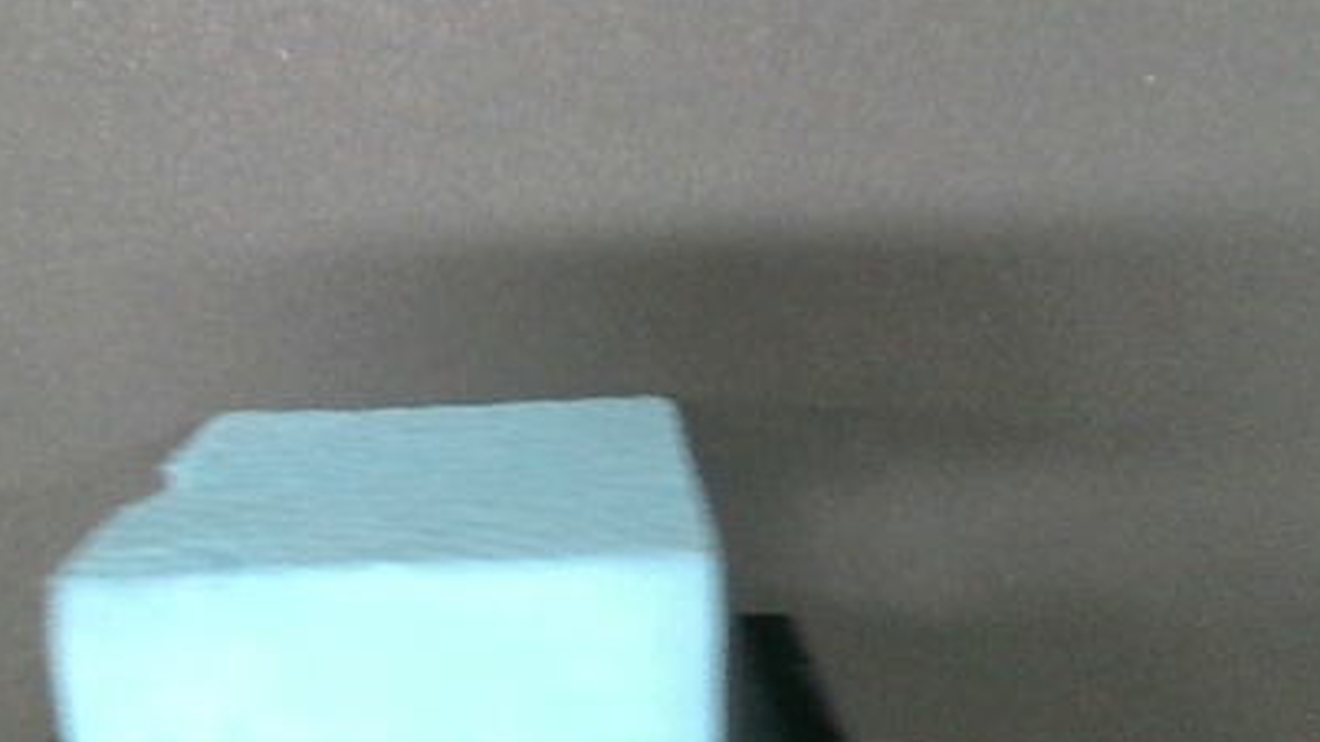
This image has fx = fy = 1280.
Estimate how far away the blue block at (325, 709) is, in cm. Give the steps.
Real span: about 5.8 cm
Edge pixels: (57, 709), (724, 709)
Span in pixels = 724 - 57 = 667 px
Distance from the camera = focal length * real span / span in pixels = 1280 * 5.8 / 667 = 11.1 cm
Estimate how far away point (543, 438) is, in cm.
14.5
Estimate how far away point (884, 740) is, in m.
0.167
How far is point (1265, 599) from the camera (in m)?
0.163
